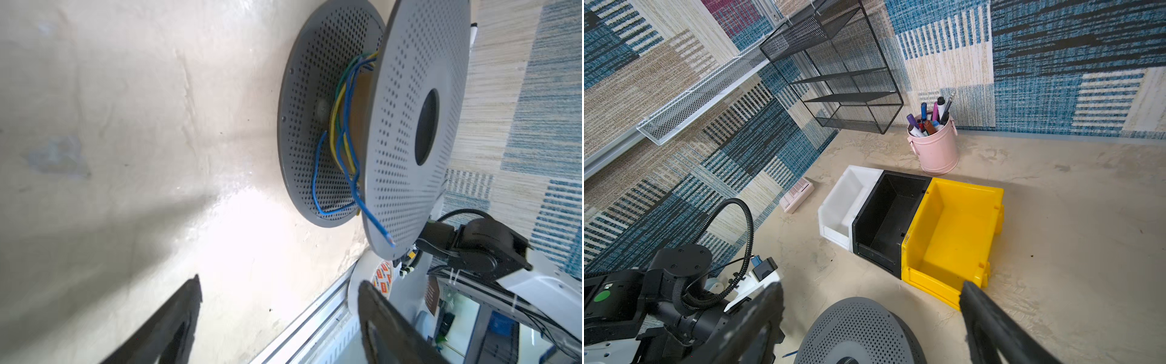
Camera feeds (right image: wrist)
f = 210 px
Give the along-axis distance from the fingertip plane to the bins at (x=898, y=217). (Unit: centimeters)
32.7
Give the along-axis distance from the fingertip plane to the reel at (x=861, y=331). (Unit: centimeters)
11.6
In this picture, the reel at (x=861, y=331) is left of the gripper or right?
left
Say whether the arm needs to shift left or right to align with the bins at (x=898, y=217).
right
